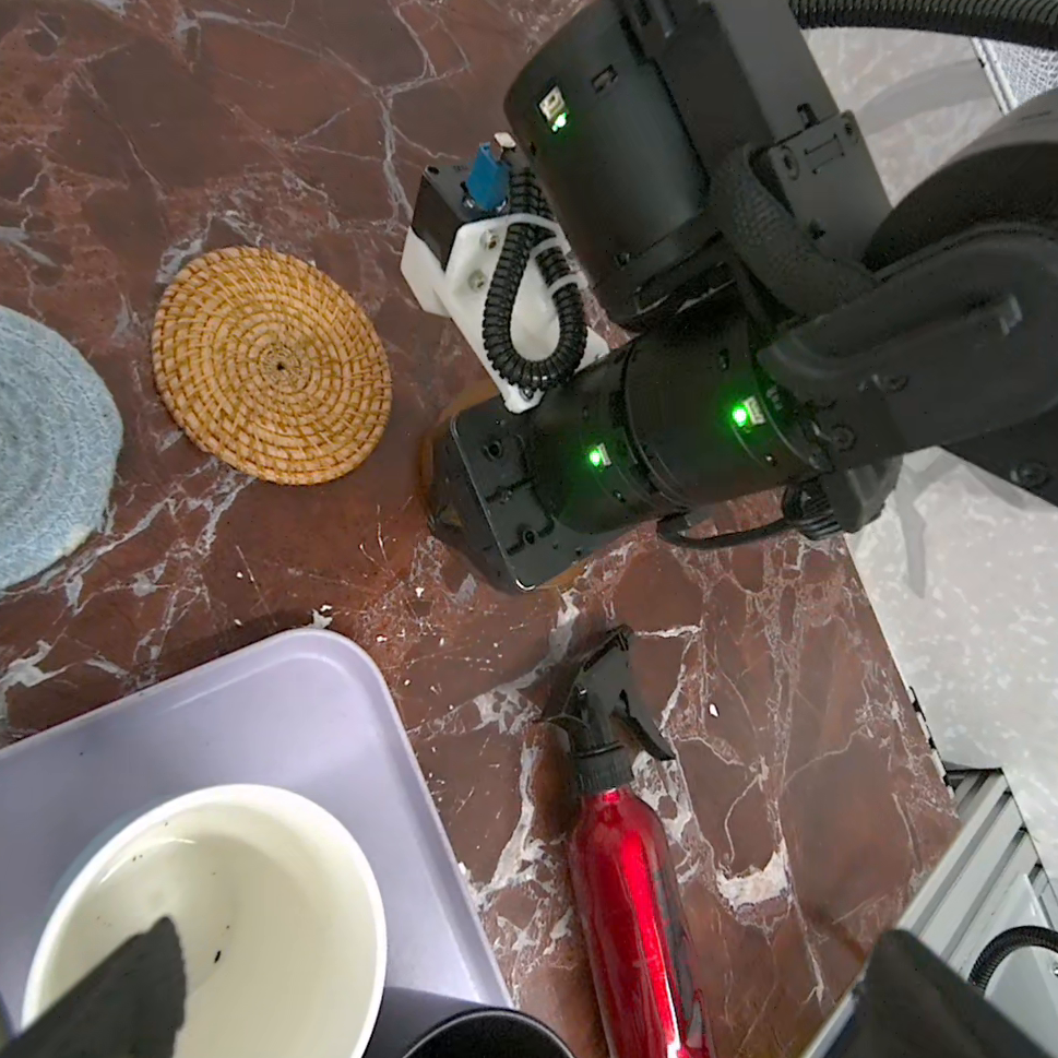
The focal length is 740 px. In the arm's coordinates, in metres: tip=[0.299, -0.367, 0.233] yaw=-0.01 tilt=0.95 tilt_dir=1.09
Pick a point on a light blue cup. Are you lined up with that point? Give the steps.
Light blue cup: pixel (257, 925)
Spot straight below the gripper: (187, 894)
Error right in the picture: about 0.021 m
Error up in the picture: about -0.010 m
Picture right, in the arm's axes = (cos(yaw), sin(yaw)) = (cos(-0.01), sin(-0.01)) = (1.000, -0.010)
Picture up, in the arm's axes = (-sin(yaw), cos(yaw)) = (0.010, 1.000)
Move = error right * picture right + error up * picture up = 0.021 * (1.000, -0.010) + (-0.010) * (0.010, 1.000) = (0.021, -0.010) m
New position = tip + move = (0.299, -0.367) + (0.021, -0.010) = (0.320, -0.377) m
Length of the move = sqrt(0.021^2 + (-0.010)^2) = 0.023 m
Lined up (within 0.02 m)? 0.023 >= 0.02, so no
